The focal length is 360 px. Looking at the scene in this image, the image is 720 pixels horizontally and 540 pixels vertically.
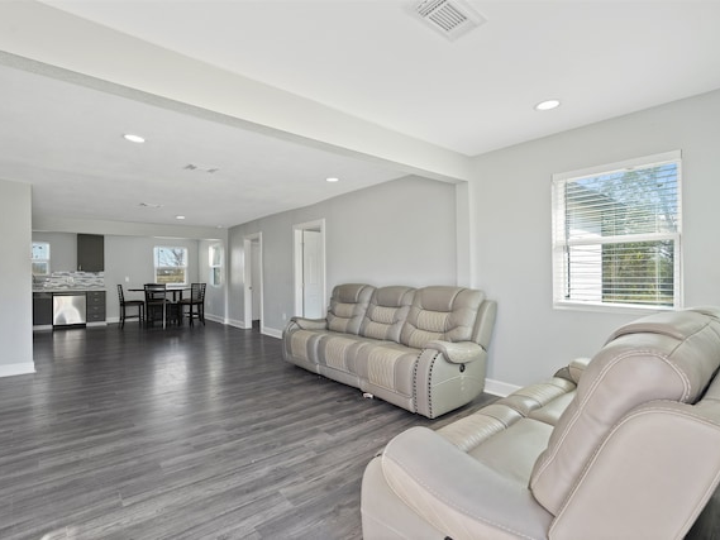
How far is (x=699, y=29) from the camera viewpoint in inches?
67.5

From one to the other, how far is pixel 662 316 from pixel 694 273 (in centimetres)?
183

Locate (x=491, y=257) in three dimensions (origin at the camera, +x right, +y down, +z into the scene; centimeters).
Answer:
(129, -12, 350)

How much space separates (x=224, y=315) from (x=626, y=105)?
27.6ft

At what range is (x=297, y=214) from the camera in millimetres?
6210

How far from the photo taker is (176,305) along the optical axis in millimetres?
8374

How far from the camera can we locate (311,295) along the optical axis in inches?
254

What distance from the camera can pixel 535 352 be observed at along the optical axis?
3.22m

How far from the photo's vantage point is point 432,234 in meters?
4.06

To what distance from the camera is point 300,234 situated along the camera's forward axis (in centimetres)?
627

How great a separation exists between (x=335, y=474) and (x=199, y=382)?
247 centimetres

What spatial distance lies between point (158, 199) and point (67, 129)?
8.42 feet

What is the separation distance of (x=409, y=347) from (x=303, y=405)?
3.77 feet

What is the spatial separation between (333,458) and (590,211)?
272cm

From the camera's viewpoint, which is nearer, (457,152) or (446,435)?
(446,435)

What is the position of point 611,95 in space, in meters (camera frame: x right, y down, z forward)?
(1.68, -1.16, 2.38)

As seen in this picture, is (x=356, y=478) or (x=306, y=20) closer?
(x=306, y=20)

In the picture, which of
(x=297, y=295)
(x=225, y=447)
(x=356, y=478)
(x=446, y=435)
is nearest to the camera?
(x=446, y=435)

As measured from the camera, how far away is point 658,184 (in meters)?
2.55

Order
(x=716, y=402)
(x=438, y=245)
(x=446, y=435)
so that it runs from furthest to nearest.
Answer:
(x=438, y=245)
(x=446, y=435)
(x=716, y=402)

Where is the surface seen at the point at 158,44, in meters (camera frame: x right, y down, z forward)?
(-1.00, -1.12, 1.81)

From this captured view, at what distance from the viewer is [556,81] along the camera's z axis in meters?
2.19

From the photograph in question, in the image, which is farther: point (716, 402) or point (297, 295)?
point (297, 295)
